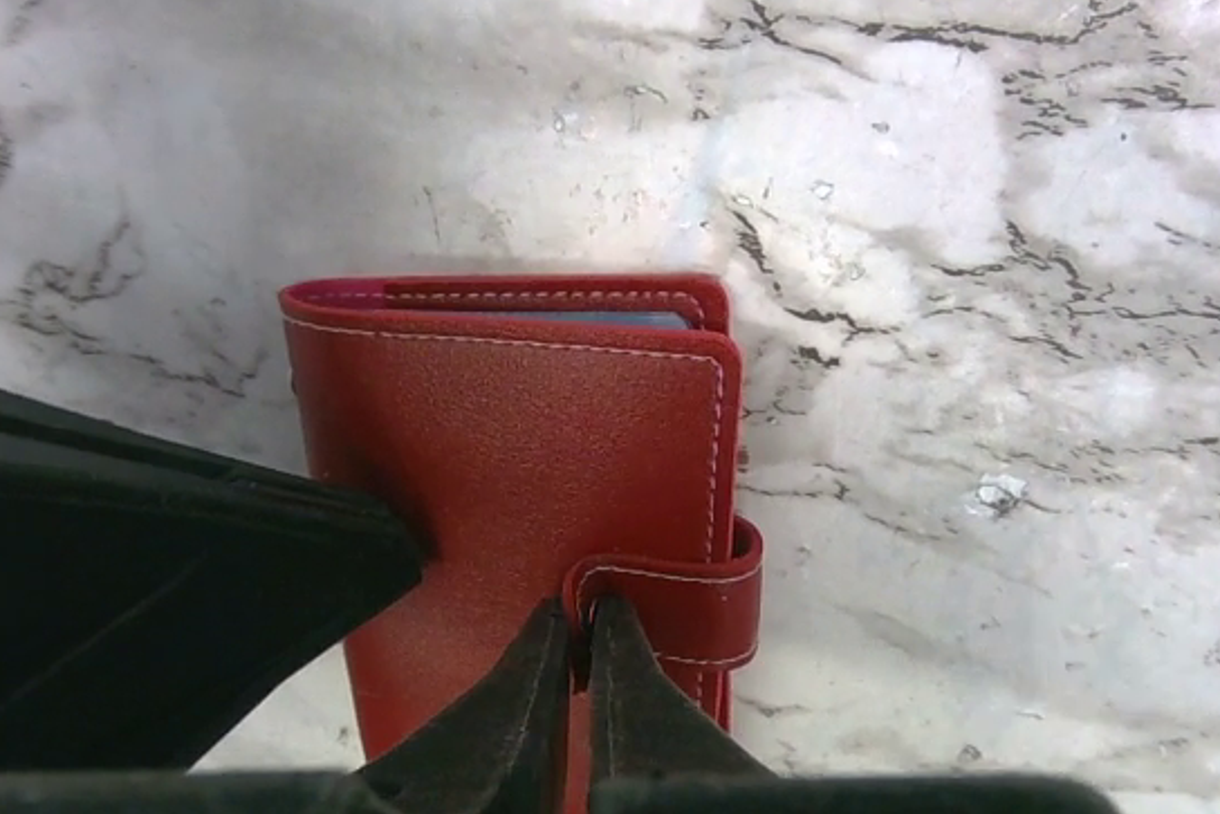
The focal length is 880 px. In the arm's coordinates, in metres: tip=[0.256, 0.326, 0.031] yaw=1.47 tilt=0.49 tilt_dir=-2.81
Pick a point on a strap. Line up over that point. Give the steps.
Strap: at (673, 602)
Spot straight below the gripper: (616, 566)
Offset right in the image ≈ 0.015 m
Offset up in the image ≈ 0.005 m (measured in the arm's xy plane; from this camera angle, the point appears below the landing spot)
Image right, in the arm's axes = (cos(yaw), sin(yaw)) = (cos(1.47), sin(1.47)) = (0.101, 0.995)
Image up, in the arm's axes = (-sin(yaw), cos(yaw)) = (-0.995, 0.101)
Move = offset right × image right + offset up × image up = 0.015 × (0.101, 0.995) + 0.005 × (-0.995, 0.101) = (-0.003, 0.015) m
Target = tip + move = (0.256, 0.326) + (-0.003, 0.015) = (0.253, 0.341) m
Length of the move = √((-0.003)² + 0.015²) = 0.015 m
Already lined up (within 0.02 m)? 0.015 < 0.02, so yes
